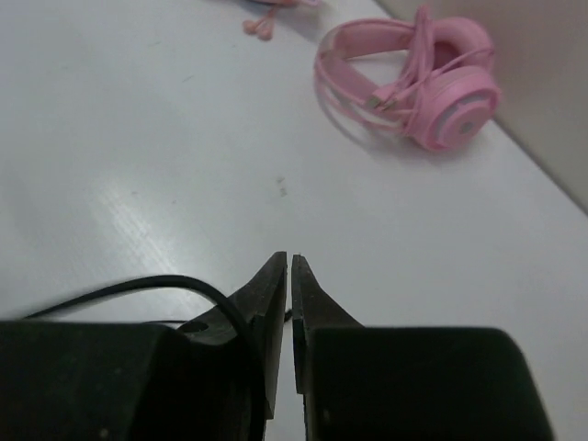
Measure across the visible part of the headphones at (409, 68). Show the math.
True size ≈ 21.3 cm
Edge pixels: (326, 36), (497, 103)
Apparent size = sqrt((497 - 326)^2 + (103 - 36)^2) = 184 px
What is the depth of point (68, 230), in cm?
34.1
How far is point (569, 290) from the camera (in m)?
0.423
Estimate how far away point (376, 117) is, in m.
0.431
